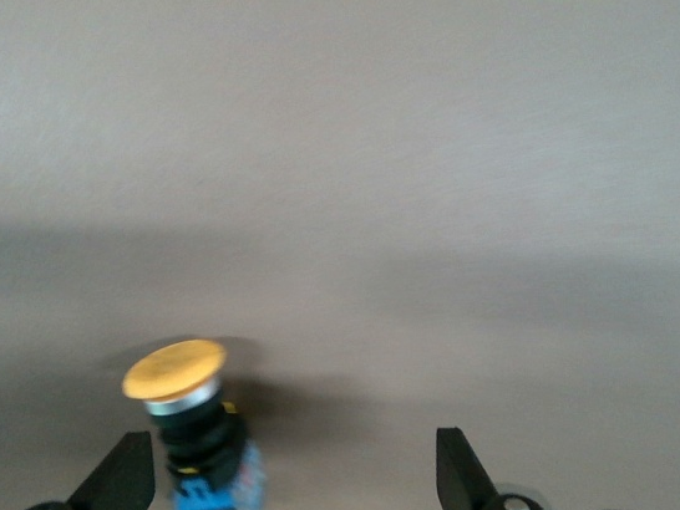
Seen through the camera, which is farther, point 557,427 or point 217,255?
point 557,427

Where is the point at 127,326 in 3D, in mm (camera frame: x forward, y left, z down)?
(212, 95, 32)

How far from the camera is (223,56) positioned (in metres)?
0.20

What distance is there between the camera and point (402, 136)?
216 mm

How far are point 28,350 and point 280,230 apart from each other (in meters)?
0.12

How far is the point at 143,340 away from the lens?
0.700 feet

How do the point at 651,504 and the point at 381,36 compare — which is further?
the point at 651,504

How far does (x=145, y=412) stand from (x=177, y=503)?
4.6 cm

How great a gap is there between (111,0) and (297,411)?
19.7 centimetres

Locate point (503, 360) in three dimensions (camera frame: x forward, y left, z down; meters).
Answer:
(0.229, -0.077, 0.050)

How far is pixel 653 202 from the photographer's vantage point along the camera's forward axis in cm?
22.8

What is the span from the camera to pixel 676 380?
9.33 inches

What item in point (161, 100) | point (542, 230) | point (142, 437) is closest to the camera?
point (142, 437)

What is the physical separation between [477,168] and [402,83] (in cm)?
5.0

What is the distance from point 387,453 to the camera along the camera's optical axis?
22.9 centimetres

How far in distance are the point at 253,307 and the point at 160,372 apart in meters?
0.05

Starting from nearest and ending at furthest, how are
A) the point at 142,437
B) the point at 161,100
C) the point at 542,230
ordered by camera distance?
the point at 142,437 < the point at 161,100 < the point at 542,230

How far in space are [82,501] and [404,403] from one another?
0.486ft

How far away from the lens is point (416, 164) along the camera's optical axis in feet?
0.71

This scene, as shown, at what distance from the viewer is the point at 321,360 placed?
0.729ft

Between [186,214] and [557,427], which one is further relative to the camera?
[557,427]

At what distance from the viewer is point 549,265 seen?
0.743ft

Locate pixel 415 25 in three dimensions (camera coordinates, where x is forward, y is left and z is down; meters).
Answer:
(0.212, -0.033, -0.100)
